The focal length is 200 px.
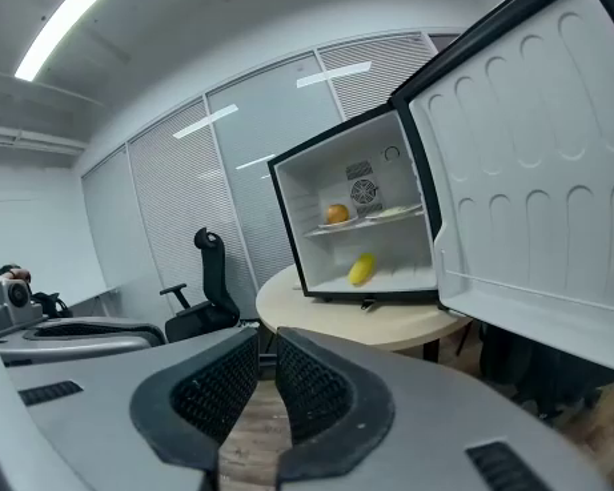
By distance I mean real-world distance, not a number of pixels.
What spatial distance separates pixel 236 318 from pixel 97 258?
2.250 metres

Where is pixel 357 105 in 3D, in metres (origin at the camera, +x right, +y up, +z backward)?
(0.447, 1.105, -1.424)

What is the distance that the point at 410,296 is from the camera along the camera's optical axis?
1.595 feet

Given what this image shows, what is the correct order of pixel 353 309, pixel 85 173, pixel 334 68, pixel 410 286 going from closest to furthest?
pixel 410 286, pixel 353 309, pixel 334 68, pixel 85 173

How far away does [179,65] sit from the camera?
135.7 cm

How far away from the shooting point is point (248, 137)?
4.957 feet

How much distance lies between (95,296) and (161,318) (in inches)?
39.00

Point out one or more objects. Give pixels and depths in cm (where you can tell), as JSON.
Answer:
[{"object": "yellow fruit", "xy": [362, 270], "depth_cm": 59.3}, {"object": "orange", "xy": [337, 214], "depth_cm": 59.0}, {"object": "door", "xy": [557, 188]}, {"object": "office chair", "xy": [211, 282], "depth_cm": 148.7}, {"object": "table", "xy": [372, 312], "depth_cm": 52.6}]

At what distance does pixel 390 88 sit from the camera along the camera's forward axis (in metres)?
1.377

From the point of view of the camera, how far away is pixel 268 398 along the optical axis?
1.059m

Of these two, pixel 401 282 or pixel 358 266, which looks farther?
pixel 358 266

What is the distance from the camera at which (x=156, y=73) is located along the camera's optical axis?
136.8 cm

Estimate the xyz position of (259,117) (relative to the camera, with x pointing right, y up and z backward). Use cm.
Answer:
(-37.2, 108.5, -147.9)

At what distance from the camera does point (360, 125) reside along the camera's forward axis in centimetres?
42.7

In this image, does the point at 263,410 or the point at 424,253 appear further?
the point at 263,410

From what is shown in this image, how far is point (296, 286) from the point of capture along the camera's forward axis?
0.827 m

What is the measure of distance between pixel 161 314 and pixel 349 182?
2.331 metres

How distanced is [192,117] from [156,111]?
515 mm
